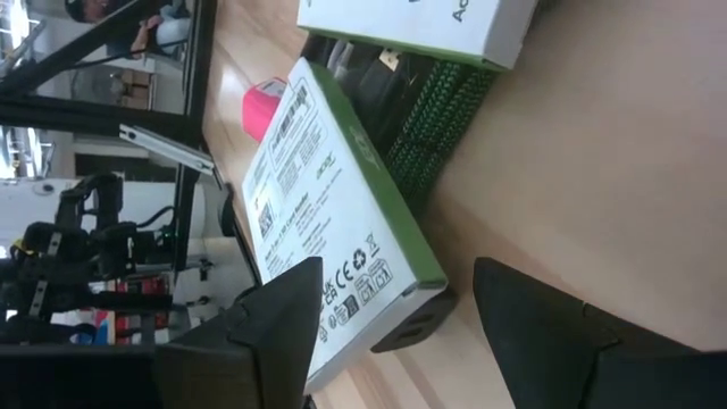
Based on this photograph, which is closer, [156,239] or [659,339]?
[659,339]

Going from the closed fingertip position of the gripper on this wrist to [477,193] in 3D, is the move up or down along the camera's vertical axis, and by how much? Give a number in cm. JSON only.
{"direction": "up", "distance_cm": 2.4}

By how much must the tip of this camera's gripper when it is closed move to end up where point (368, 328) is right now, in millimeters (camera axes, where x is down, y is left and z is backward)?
(19, 9, -6)

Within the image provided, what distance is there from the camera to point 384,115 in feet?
0.50

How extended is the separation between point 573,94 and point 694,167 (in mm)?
37

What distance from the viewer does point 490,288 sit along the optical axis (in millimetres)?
95

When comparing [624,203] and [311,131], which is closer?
[624,203]

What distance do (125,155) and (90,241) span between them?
5153 millimetres

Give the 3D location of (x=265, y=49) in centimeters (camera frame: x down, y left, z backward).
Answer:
(-14.4, 9.1, -33.7)

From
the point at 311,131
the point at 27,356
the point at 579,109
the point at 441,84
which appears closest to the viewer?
the point at 27,356

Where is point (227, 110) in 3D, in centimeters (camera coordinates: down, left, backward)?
(-11.7, 16.6, -44.6)

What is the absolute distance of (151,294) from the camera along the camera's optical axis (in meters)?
0.59

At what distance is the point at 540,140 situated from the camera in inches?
4.64

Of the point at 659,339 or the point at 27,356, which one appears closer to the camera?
the point at 27,356

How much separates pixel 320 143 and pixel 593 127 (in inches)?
3.59

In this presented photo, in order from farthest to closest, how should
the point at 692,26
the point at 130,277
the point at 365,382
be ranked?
the point at 130,277
the point at 365,382
the point at 692,26

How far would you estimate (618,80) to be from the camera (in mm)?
99

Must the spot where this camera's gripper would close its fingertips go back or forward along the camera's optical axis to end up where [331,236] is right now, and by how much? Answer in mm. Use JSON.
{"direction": "forward", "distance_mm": 22}

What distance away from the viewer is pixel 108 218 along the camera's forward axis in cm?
71.2

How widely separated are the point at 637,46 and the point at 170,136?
0.59 m

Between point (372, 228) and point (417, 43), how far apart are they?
0.06m

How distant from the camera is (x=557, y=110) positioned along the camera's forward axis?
113mm

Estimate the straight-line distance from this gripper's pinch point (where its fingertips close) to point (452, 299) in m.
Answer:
0.04

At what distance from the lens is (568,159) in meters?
0.11

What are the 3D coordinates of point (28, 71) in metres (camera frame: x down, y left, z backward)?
(-0.167, 0.412, -0.449)

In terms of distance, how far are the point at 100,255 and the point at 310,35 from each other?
21.60 inches

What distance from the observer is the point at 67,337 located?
1.567 ft
